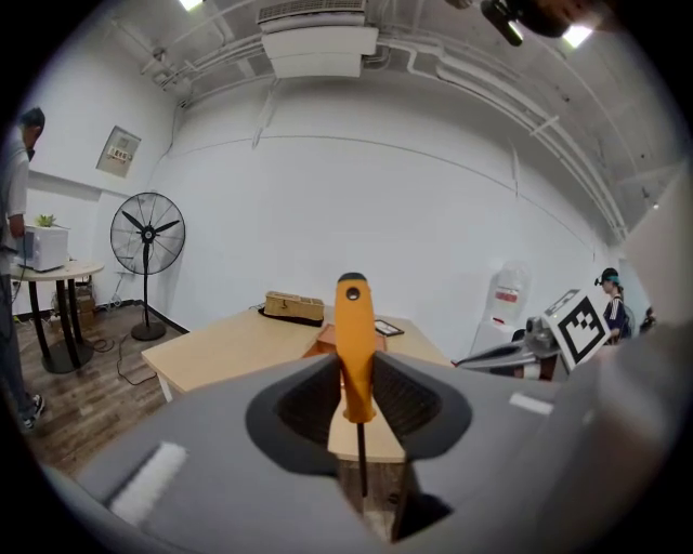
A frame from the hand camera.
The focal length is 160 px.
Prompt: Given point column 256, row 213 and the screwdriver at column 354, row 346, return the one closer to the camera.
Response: screwdriver at column 354, row 346

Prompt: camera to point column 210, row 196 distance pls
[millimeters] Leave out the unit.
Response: 1229

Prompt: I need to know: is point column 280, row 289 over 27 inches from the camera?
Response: Yes.

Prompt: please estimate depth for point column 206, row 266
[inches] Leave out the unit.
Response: 49.5

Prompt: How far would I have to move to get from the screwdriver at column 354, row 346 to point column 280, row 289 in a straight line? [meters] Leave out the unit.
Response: 1.241

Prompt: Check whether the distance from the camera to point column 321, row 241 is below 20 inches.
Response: No.

